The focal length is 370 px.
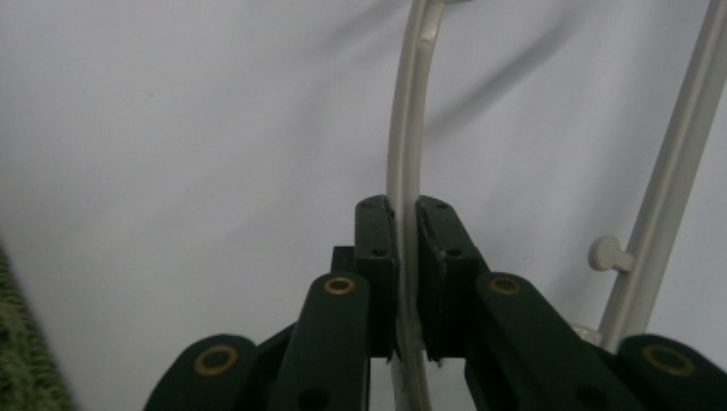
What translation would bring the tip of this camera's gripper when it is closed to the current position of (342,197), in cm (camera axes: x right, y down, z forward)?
(-1.9, -1.0, 4.0)

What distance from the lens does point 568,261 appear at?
142 millimetres

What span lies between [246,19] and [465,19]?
10.7 centimetres

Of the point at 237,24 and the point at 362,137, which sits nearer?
the point at 362,137

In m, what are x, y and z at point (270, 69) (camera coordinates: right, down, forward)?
(-0.044, -0.064, 0.174)

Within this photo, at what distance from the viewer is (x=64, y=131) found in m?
0.17

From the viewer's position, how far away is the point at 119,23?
0.612 ft

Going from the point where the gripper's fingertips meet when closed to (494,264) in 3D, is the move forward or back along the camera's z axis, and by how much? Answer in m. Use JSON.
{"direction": "forward", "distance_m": 0.029}

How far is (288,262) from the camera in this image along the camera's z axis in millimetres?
147

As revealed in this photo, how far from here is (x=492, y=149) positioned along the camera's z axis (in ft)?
0.51

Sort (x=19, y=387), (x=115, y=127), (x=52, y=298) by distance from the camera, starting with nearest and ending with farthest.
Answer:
1. (x=19, y=387)
2. (x=52, y=298)
3. (x=115, y=127)

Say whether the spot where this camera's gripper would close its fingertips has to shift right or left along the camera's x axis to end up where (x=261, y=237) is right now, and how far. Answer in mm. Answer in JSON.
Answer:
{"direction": "left", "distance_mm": 51}

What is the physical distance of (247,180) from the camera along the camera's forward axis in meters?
0.16

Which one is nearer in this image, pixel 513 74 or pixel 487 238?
pixel 487 238

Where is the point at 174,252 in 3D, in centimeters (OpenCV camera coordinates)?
(-7.7, 1.9, 15.0)

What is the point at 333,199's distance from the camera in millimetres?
154

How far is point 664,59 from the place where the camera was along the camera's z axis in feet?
0.55

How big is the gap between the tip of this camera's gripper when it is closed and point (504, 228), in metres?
0.06

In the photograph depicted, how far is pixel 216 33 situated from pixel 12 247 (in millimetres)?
129

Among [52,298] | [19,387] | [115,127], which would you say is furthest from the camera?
[115,127]

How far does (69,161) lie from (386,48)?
0.15m

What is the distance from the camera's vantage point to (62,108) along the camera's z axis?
0.568 feet

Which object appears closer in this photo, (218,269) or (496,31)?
(218,269)

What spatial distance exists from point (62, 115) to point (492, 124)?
0.20m

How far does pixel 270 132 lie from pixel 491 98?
99mm

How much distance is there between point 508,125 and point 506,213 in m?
0.04

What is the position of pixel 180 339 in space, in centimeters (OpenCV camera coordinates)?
(-6.9, 5.1, 14.0)
